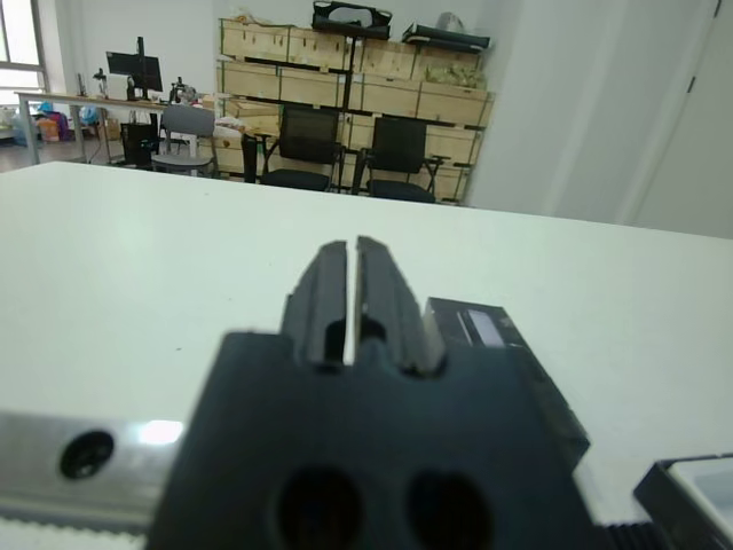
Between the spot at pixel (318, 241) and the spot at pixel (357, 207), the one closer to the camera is the spot at pixel (318, 241).
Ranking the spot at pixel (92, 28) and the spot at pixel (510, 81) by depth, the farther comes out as the spot at pixel (92, 28).
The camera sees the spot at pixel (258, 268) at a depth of 31 cm.
